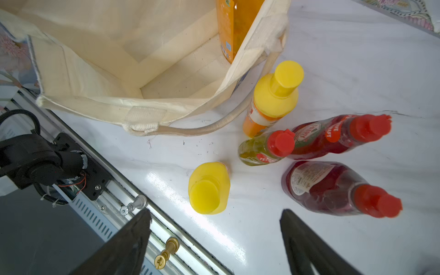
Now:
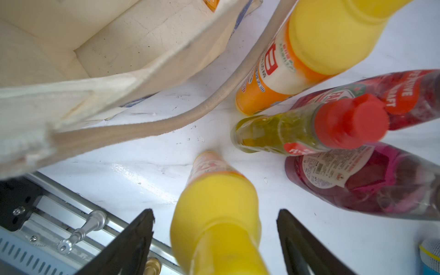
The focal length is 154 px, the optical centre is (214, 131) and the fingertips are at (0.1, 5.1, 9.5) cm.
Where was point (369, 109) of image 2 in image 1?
[283, 137]
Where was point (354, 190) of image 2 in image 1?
[313, 194]
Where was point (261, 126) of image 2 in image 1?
[247, 144]
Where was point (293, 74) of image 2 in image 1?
[259, 115]
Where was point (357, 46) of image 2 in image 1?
[281, 107]
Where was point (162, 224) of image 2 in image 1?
[183, 212]
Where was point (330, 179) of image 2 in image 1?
[303, 188]
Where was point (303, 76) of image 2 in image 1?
[263, 117]
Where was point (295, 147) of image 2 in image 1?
[262, 156]
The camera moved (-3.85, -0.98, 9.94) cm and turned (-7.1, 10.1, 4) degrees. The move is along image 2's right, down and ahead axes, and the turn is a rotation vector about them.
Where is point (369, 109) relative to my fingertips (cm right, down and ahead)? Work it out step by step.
In image 1: (283, 137)
Lens distortion: small
Corrected for the turn = (283, 137) rotated by (7.1, -10.1, -4) degrees = (252, 114)
Parallax in x = 252 - 369 = -117 px
Pixels from centre = 252 - 214 = 38 px
Depth = (focal length * move right - pixels from centre * move ahead) / parallax = (154 * (-3.85) - 38 * 9.94) / (-117) = (-592.9 - 377.72) / (-117) = -970.62 / (-117) = 8.3 cm
Right of the camera = (x - centre x) * depth / focal length = (369 - 214) * 8.3 / 154 = 8.4 cm
Down from the camera = (y - centre y) * depth / focal length = (109 - 131) * 8.3 / 154 = -1.2 cm
Offset = (right, down, depth) - fingertips = (8.4, -1.2, 8.3) - (0.1, 5.1, 9.5) = (8.3, -6.3, -1.2) cm
Would the fingertips close on that exact spot? no
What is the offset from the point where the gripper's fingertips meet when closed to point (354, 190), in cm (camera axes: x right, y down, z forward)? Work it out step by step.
In image 1: (313, 194)
Lens distortion: small
Corrected for the turn = (313, 194) rotated by (7.1, -10.1, -4) degrees = (278, 163)
Parallax in x = 278 - 354 = -76 px
Pixels from centre = 278 - 214 = 64 px
Depth = (focal length * move right - pixels from centre * move ahead) / parallax = (154 * (-3.85) - 64 * 9.94) / (-76) = (-592.9 - 636.16) / (-76) = -1229.06 / (-76) = 16.2 cm
Right of the camera ≈ 14.7 cm
Down from the camera ≈ 5.8 cm
Offset = (right, down, depth) - fingertips = (14.7, 5.8, 16.2) - (0.1, 5.1, 9.5) = (14.6, 0.7, 6.7) cm
Would the fingertips close on that exact spot? no
